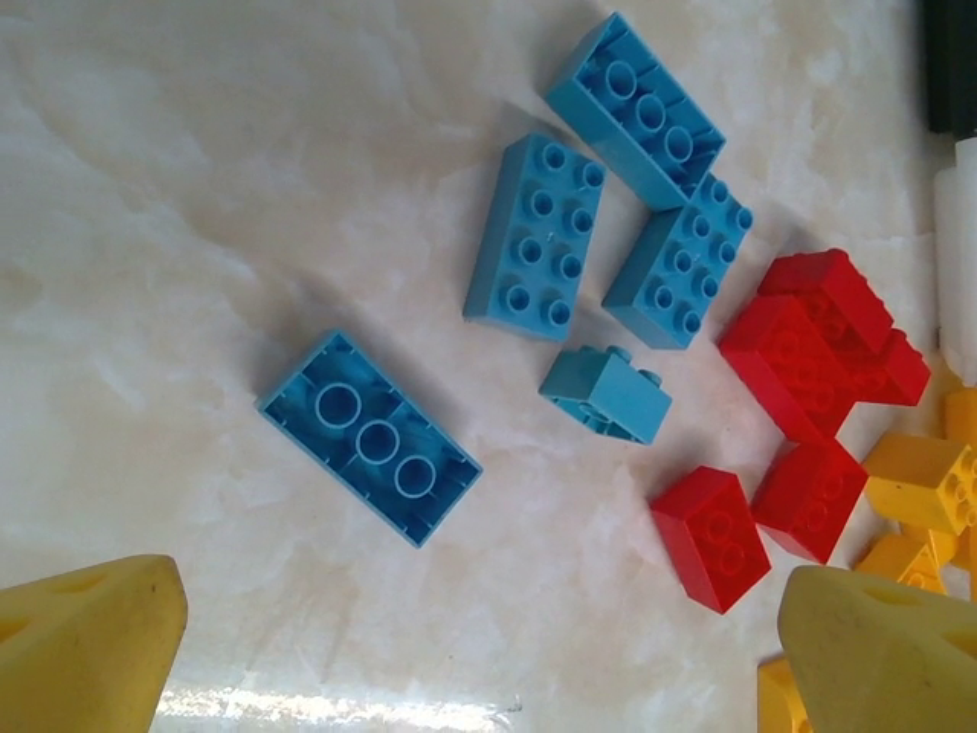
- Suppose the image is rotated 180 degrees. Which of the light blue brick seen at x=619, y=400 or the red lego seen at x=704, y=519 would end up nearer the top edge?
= the red lego
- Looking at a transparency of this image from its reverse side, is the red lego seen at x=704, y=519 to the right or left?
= left
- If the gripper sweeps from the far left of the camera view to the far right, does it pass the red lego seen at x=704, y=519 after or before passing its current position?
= after
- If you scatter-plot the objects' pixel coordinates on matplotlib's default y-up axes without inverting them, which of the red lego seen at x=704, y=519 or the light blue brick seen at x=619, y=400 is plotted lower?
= the light blue brick
